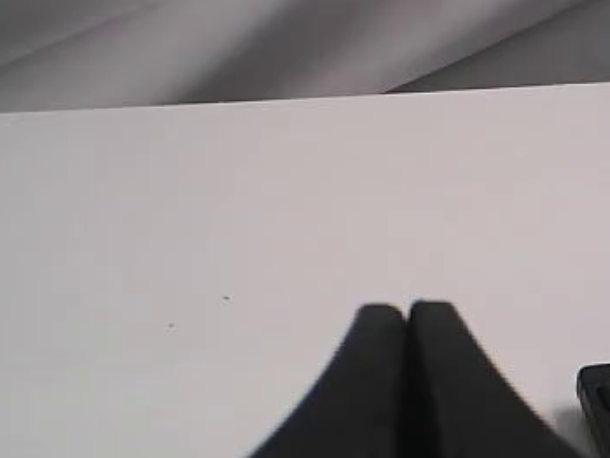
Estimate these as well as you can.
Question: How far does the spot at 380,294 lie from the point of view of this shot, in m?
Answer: Roughly 0.446 m.

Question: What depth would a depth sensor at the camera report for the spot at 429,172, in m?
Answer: Roughly 0.529 m.

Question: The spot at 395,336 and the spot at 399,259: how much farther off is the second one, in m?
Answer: Roughly 0.352 m.

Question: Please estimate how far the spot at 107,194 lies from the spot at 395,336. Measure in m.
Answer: Roughly 0.451 m.

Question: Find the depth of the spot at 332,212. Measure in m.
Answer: Roughly 0.507 m.

